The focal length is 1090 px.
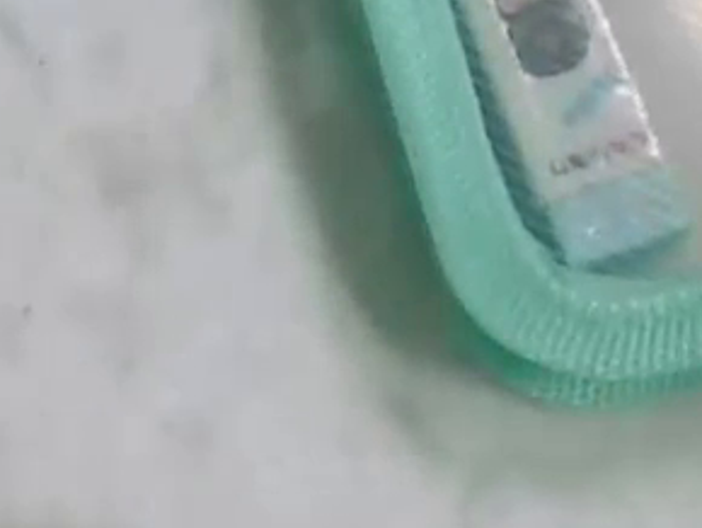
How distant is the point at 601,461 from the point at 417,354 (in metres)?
0.028

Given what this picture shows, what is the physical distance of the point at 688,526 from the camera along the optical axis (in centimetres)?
14.3

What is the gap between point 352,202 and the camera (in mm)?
158

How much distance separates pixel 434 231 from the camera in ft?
0.487

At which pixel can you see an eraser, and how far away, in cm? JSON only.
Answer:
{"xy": [548, 39], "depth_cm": 16.3}

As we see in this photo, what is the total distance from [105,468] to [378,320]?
4.3cm

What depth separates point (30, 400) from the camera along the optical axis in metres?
0.150

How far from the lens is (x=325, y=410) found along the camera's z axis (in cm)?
14.9

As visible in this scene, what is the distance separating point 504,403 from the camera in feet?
0.487

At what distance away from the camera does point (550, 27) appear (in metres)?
0.163

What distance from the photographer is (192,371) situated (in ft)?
0.494

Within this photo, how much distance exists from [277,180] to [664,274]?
0.054 m

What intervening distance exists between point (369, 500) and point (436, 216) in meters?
0.039

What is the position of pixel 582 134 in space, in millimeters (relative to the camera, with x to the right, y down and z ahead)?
(31, -17, 158)

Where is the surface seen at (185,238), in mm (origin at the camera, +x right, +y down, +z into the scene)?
(-24, -4, 157)

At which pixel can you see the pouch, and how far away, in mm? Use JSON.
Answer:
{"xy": [427, 161], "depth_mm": 153}
